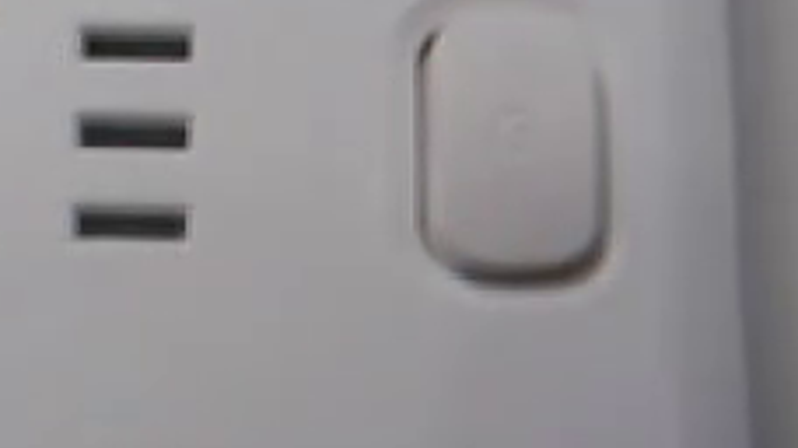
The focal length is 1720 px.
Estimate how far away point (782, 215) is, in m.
0.15
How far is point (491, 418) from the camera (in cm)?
10.7
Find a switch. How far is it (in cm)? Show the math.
Location: (512, 85)
Edge pixels: (512, 5), (512, 278)
Apparent size = 278 - 5 = 273 px
Real size ≈ 1.9 cm
Distance = focal length * real size / apparent size = 1720 * 1.9 / 273 = 12.0 cm
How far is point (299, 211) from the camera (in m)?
0.11
